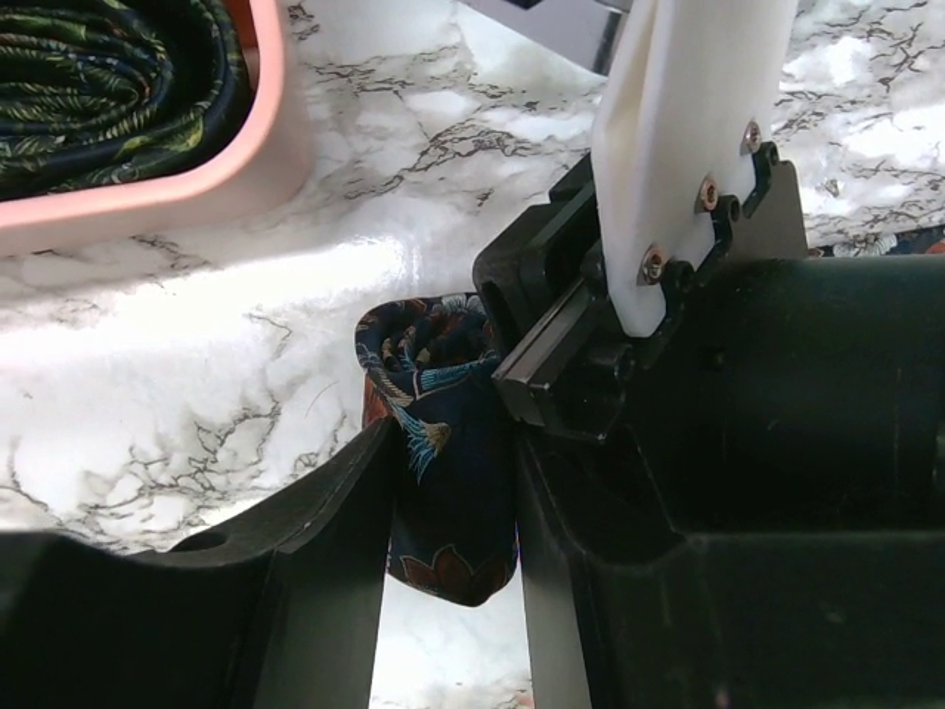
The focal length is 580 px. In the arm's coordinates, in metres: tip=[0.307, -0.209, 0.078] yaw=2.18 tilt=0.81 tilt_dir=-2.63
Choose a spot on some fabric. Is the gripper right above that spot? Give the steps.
Fabric: at (461, 562)
Going straight down, the gripper lands at: (451, 434)
Gap right in the image ≈ 0.001 m
Gap up in the image ≈ -0.025 m
Image right, in the arm's axes = (cos(yaw), sin(yaw)) = (cos(2.18), sin(2.18)) = (-0.572, 0.820)
Image up, in the arm's axes = (-sin(yaw), cos(yaw)) = (-0.820, -0.572)
Move = gap right × image right + gap up × image up = 0.001 × (-0.572, 0.820) + (-0.025) × (-0.820, -0.572) = (0.020, 0.015) m
New position = tip + move = (0.307, -0.209) + (0.020, 0.015) = (0.327, -0.194) m
Distance to move = √(0.020² + 0.015²) = 0.025 m
Lined up (within 0.02 m)? 0.025 ≥ 0.02, so no
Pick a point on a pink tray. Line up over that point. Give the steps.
Pink tray: at (104, 207)
Going straight down, the gripper lands at: (451, 434)
Gap right in the image ≈ -0.071 m
Gap up in the image ≈ 0.052 m
Image right, in the arm's axes = (cos(yaw), sin(yaw)) = (cos(2.18), sin(2.18)) = (-0.572, 0.820)
Image up, in the arm's axes = (-sin(yaw), cos(yaw)) = (-0.820, -0.572)
Move = gap right × image right + gap up × image up = -0.071 × (-0.572, 0.820) + 0.052 × (-0.820, -0.572) = (-0.002, -0.088) m
New position = tip + move = (0.307, -0.209) + (-0.002, -0.088) = (0.305, -0.297) m
Distance to move = √((-0.002)² + (-0.088)²) = 0.088 m
Lined up already (within 0.02 m)? 0.088 ≥ 0.02, so no
